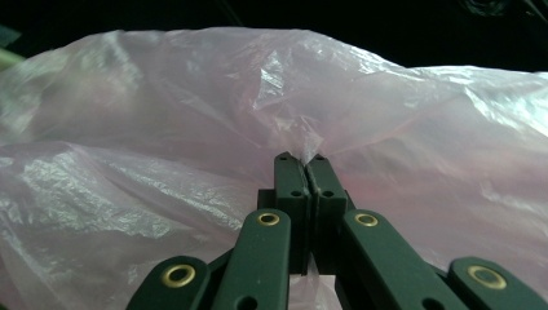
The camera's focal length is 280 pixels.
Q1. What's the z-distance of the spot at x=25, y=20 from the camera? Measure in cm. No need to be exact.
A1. 120 cm.

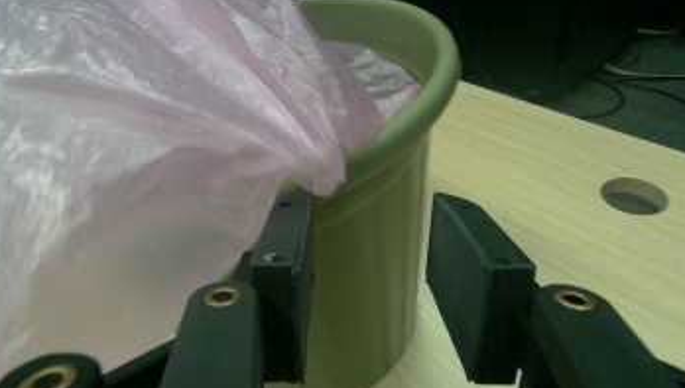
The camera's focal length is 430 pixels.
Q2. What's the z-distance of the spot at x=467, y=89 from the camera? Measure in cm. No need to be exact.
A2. 56 cm.

